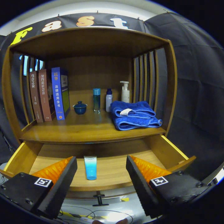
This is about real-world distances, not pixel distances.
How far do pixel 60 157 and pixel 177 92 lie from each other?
0.991 metres

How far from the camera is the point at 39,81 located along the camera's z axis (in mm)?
332

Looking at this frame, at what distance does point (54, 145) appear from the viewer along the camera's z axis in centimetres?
37.7

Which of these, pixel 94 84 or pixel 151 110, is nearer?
pixel 151 110

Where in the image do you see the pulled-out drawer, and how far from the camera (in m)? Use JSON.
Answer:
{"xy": [168, 151], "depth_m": 0.278}

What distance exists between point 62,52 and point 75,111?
1.244 feet

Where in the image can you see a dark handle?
(99, 199)

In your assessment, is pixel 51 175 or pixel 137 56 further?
pixel 137 56

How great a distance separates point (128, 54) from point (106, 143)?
0.551 meters

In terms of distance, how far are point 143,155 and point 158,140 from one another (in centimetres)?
9.1

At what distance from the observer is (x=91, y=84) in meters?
0.562

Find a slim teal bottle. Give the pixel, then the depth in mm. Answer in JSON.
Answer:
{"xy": [96, 99], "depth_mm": 500}

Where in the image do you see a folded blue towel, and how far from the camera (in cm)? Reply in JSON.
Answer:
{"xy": [133, 115], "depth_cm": 35.1}

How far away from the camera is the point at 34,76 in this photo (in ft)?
1.003

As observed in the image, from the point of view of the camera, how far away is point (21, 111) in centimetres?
74.8

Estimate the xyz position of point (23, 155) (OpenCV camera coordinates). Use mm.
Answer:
(-283, 160, 204)

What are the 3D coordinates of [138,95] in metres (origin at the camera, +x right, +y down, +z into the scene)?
(0.152, -0.111, 0.559)

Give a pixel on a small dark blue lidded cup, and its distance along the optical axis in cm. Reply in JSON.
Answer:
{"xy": [79, 107], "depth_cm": 47.1}

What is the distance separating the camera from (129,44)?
330 mm

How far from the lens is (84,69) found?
524 millimetres

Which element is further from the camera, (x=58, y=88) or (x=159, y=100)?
(x=159, y=100)

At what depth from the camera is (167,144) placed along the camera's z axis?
0.943 ft

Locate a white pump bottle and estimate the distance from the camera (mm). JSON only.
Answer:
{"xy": [125, 91], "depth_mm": 523}
